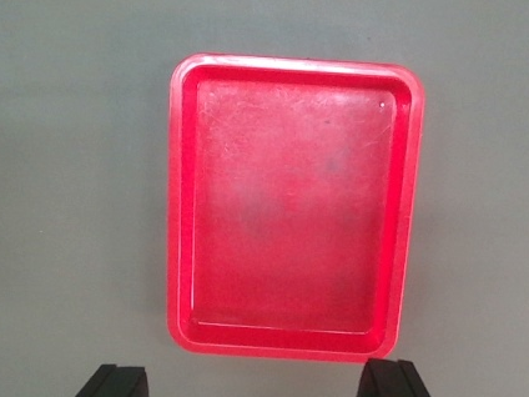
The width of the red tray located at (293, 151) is twenty-six centimetres.
